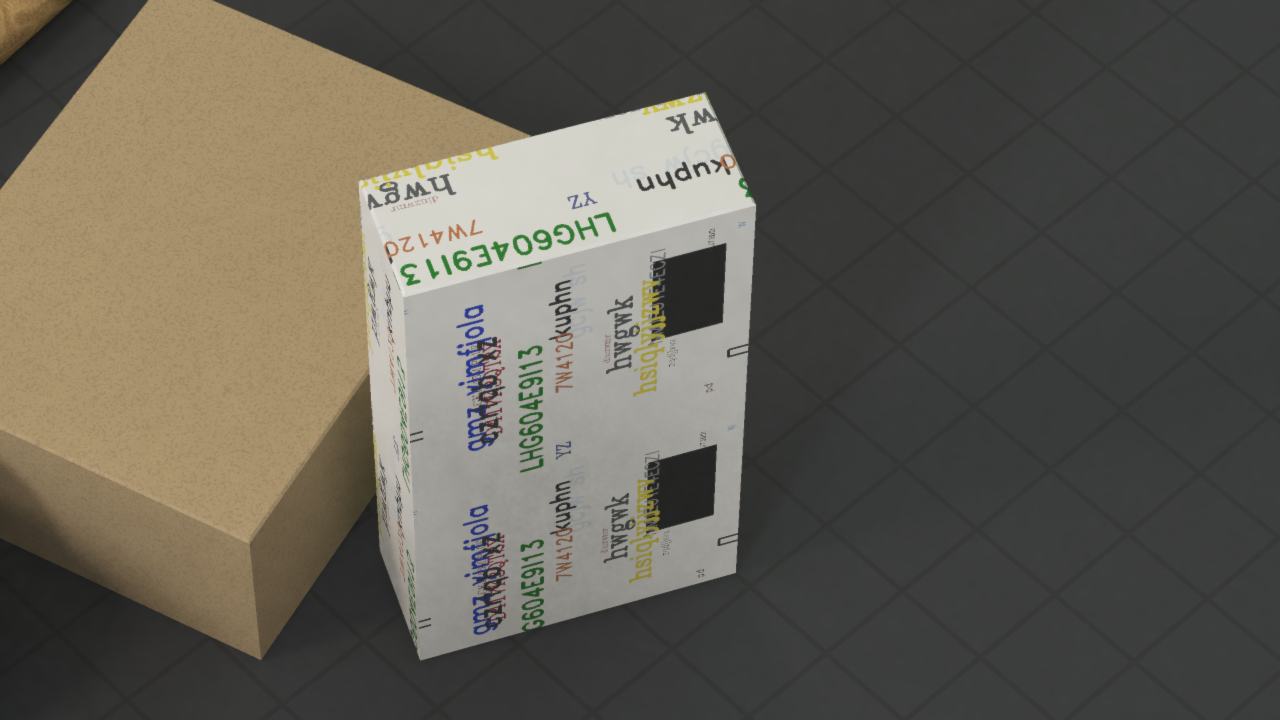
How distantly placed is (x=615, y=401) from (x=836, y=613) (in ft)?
0.402

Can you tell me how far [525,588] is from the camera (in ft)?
4.304

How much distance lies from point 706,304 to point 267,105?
196mm

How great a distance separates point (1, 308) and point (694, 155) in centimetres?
22.9

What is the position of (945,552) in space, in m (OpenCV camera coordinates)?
(0.089, 0.056, 1.349)

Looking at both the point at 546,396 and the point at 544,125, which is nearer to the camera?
the point at 546,396

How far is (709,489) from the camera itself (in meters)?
1.303

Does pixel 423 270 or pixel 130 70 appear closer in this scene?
pixel 423 270

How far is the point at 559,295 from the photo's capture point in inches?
47.42

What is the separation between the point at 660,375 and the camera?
124.9 centimetres

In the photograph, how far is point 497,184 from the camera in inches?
47.38

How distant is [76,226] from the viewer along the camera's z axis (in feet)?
4.388

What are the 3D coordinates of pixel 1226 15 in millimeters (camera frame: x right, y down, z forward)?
(187, -110, 1471)

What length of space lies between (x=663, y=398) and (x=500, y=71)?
0.740 feet

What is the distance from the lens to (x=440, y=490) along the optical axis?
49.53 inches

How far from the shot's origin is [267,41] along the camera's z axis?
1379 mm

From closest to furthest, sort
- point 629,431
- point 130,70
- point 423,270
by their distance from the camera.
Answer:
point 423,270 < point 629,431 < point 130,70
